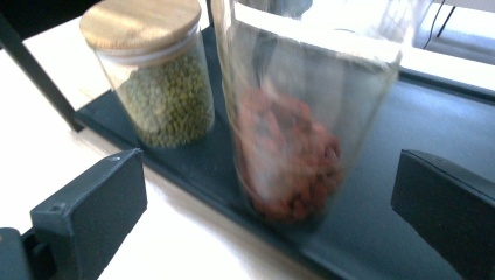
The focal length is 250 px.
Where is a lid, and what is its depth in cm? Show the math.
Position in the image: (127, 27)
Opposite edges: (79, 28), (194, 28)
Size in the image = 194 - 79 = 115 px
Actual size ~ 6.3 cm
Distance from the camera = focal length * actual size / size in the image = 250 * 6.3 / 115 = 13.7 cm
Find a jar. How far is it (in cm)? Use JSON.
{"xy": [141, 33], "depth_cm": 13.0}
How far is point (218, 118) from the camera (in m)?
0.208
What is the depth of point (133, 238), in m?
0.157
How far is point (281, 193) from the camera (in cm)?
12.8
